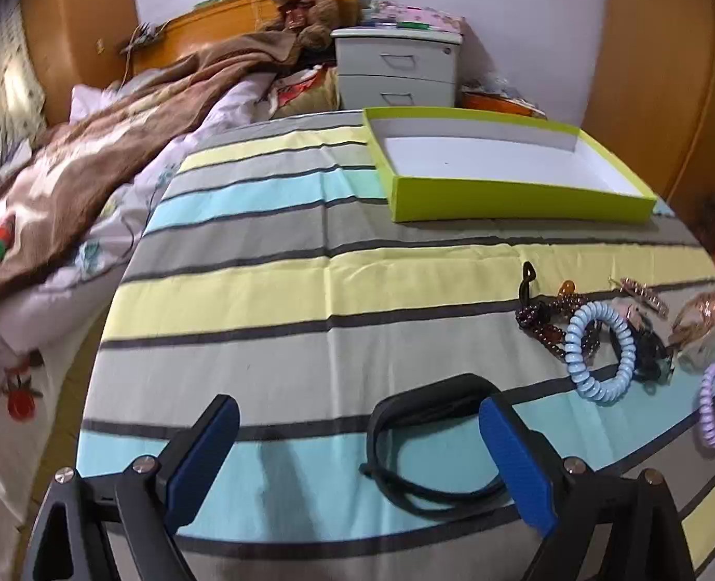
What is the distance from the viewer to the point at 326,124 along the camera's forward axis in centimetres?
33.0

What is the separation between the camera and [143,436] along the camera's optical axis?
11.7 centimetres

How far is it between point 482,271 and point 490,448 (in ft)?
0.358

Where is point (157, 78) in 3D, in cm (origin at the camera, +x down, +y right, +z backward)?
(-84.5, -77.8, -85.8)

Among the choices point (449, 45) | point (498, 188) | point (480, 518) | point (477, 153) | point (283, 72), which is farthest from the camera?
point (283, 72)

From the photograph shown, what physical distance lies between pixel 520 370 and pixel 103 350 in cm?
23.5

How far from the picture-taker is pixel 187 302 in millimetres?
168

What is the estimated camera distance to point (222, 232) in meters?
0.208

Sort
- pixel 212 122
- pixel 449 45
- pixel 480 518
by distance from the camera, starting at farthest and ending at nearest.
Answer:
pixel 449 45
pixel 212 122
pixel 480 518

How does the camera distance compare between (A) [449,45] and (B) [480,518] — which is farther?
(A) [449,45]

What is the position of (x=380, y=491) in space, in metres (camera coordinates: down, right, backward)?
(0.077, 0.009, -0.105)

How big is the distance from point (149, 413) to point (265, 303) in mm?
85

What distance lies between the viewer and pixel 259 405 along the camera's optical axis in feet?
0.426

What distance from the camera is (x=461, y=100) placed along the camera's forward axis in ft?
3.518

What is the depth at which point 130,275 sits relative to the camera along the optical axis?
7.28 inches

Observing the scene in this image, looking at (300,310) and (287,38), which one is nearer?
(300,310)

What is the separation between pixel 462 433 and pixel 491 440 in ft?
0.078

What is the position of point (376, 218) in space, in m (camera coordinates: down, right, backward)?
(-0.048, 0.013, -0.209)

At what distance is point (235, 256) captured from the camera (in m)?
0.191

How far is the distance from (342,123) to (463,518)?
1.204 feet

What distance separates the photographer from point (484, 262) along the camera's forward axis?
0.599 ft

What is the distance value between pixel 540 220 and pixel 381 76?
913mm

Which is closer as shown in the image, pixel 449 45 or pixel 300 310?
pixel 300 310
